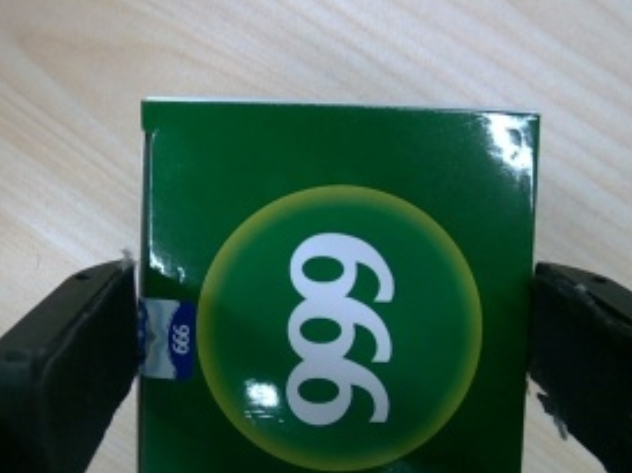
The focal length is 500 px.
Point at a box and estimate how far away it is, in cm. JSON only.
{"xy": [337, 215], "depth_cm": 8.5}
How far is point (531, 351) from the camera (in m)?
0.088
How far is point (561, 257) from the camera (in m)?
0.169
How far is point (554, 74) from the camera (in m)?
0.166
